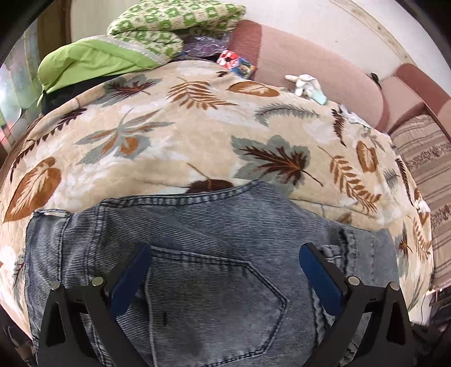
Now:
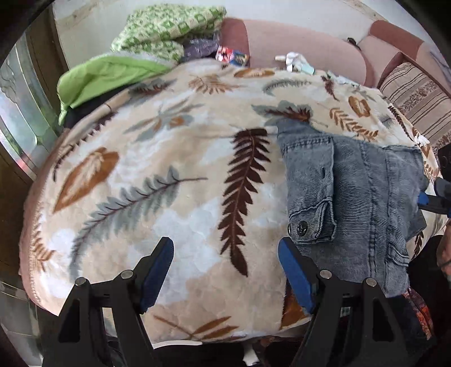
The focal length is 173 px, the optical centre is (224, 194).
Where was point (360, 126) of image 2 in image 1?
[362, 186]
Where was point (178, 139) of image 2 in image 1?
[113, 179]
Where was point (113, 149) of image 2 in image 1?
[59, 165]
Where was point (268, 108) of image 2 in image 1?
[252, 145]
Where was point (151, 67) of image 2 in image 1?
[136, 60]
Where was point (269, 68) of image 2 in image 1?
[274, 87]
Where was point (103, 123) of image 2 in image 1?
[68, 122]
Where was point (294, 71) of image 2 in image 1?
[303, 95]
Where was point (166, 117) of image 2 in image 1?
[123, 133]
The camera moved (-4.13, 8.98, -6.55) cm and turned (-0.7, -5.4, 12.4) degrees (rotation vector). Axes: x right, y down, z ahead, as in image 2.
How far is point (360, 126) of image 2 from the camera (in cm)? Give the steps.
In image 1: (362, 186)
Lens distortion: too large to triangulate
Estimated depth ≈ 32.1 cm
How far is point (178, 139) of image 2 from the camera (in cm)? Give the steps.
In image 1: (113, 179)
Lens distortion: too large to triangulate
Estimated depth ≈ 24.9 cm
